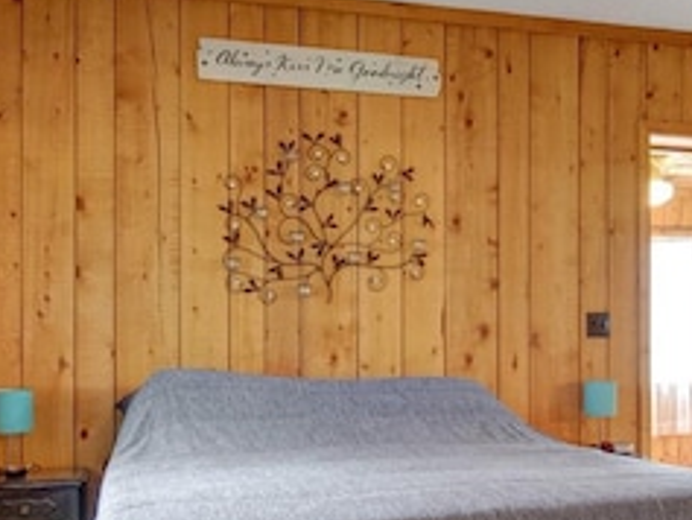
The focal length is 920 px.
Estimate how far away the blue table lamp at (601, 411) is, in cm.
398.0
